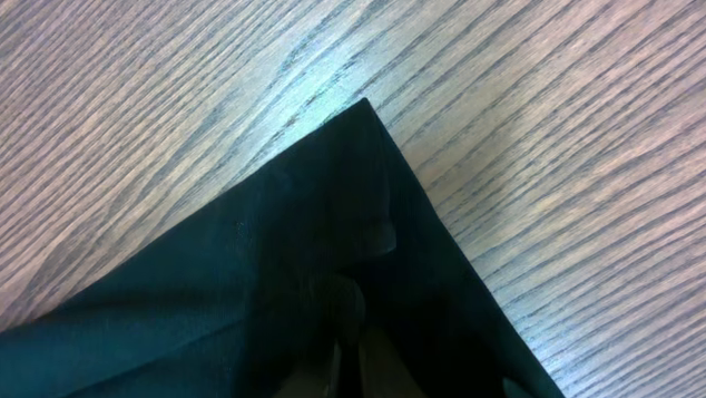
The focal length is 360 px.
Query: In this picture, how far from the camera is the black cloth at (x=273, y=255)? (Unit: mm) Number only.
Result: 166
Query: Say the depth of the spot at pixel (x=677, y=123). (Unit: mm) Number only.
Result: 148
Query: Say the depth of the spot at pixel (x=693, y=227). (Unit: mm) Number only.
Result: 154
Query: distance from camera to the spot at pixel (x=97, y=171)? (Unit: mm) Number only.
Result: 168
